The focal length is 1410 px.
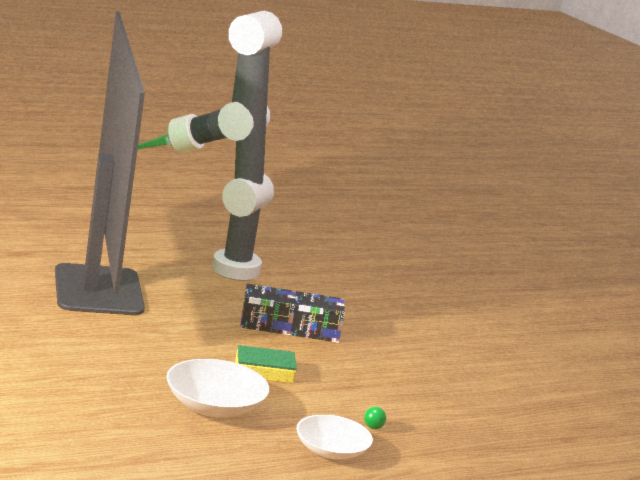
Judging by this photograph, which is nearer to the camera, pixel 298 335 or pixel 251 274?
pixel 298 335

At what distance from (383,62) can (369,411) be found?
2.917 meters

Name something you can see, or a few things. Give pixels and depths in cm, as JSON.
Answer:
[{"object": "sponge", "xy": [268, 362], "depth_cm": 258.5}, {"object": "monitor", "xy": [110, 197], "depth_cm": 272.7}]

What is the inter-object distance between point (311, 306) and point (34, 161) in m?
1.062

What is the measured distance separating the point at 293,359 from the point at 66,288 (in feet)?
1.655

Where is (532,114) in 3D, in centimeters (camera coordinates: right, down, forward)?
(73.0, -43.1, 485.6)

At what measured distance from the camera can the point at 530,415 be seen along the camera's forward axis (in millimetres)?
2640

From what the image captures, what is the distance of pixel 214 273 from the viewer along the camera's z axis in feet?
9.935

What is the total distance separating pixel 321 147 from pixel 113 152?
1.373m

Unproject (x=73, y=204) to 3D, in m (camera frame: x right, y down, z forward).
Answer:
(-0.571, -0.082, 3.275)

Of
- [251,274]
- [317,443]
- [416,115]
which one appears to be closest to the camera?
[317,443]

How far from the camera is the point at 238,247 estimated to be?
3.006 m

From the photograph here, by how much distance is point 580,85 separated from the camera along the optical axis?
542.6cm

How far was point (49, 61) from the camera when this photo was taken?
4.429 metres

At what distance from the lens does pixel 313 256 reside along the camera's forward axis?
3.224m

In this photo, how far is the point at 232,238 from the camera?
3005 millimetres

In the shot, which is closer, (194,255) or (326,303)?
(326,303)

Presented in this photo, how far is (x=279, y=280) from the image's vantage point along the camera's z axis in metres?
3.054
